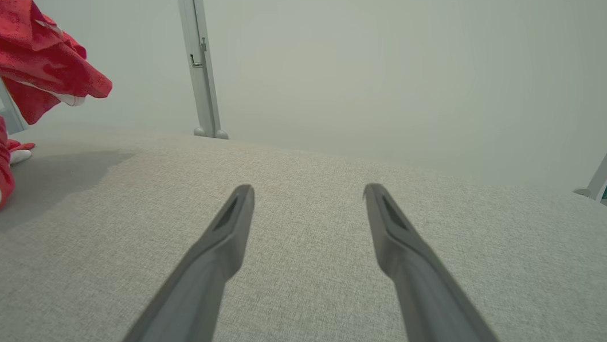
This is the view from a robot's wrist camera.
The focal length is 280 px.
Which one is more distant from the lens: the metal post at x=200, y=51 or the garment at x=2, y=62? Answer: the metal post
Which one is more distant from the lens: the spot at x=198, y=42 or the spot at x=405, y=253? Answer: the spot at x=198, y=42
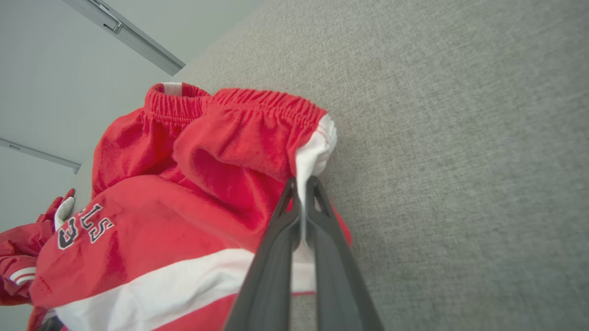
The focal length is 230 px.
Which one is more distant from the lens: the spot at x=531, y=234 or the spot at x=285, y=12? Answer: the spot at x=285, y=12
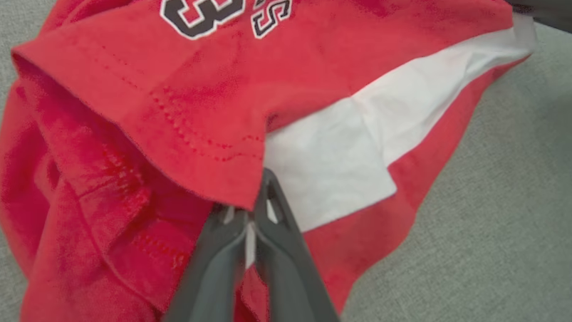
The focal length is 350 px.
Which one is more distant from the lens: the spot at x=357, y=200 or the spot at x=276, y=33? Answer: the spot at x=276, y=33
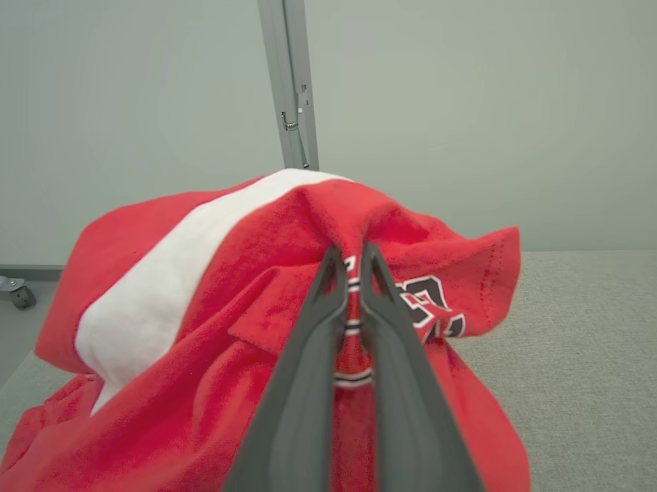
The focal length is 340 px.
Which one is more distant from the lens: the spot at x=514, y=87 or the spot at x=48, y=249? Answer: the spot at x=48, y=249
